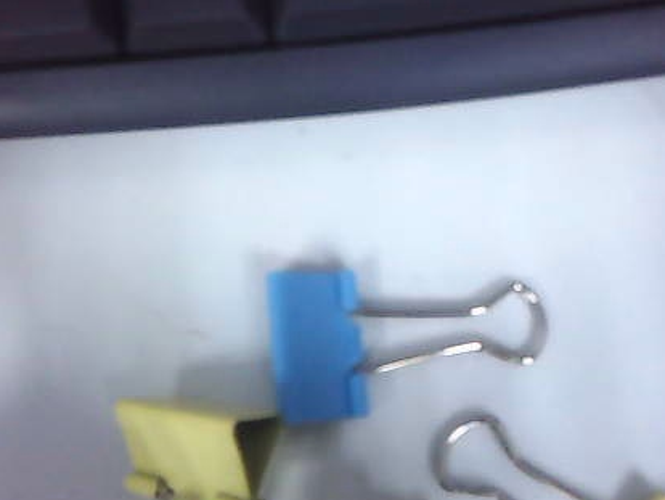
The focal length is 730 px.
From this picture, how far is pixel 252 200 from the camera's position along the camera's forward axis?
0.443ft

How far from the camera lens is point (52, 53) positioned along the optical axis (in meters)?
0.124

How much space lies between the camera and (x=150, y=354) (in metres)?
0.131

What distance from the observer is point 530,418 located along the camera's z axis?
12.2 centimetres

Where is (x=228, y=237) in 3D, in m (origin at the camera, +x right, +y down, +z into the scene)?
(-0.019, -0.002, 0.134)

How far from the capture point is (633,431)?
120 millimetres

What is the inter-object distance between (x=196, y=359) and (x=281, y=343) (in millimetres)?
19

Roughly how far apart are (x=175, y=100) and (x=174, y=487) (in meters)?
0.063

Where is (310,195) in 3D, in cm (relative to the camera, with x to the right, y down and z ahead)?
(-0.4, -1.0, 13.4)

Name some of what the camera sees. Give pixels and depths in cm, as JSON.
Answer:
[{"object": "blue clip", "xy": [315, 341], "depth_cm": 12.1}]

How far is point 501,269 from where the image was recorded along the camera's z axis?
128 millimetres

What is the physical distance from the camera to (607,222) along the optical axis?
0.128 m

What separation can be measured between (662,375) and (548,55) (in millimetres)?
58

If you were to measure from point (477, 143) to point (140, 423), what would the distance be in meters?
0.076

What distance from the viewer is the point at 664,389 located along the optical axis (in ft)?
0.397
